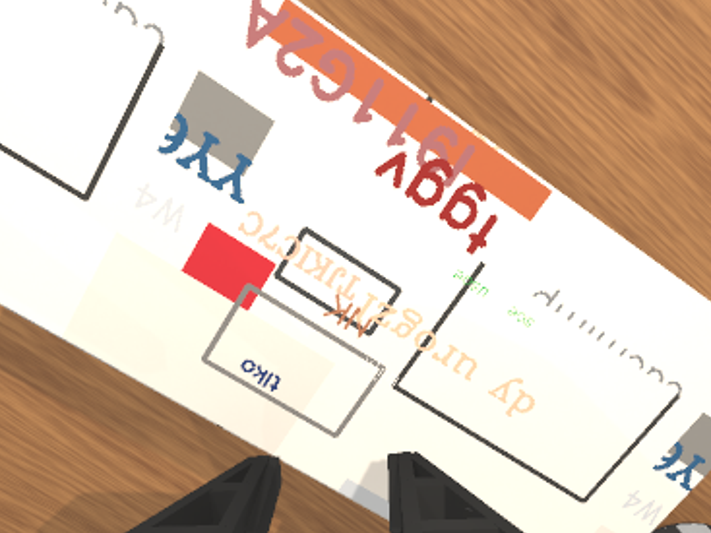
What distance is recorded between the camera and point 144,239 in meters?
0.12

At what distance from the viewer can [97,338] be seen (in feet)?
0.40

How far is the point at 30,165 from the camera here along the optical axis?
0.11 m

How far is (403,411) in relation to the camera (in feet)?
0.40

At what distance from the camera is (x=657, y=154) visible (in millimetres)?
191

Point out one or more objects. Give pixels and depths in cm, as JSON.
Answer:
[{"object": "box", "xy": [299, 231], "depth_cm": 11.5}]

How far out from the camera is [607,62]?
18.7 centimetres

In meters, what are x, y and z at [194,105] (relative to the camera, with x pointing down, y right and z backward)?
(-0.027, -0.028, -0.111)

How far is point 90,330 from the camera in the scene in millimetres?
120

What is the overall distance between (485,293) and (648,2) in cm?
12.2

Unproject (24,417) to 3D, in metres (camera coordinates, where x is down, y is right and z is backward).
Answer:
(0.056, -0.120, -0.218)

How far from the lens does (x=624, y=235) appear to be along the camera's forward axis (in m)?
0.20
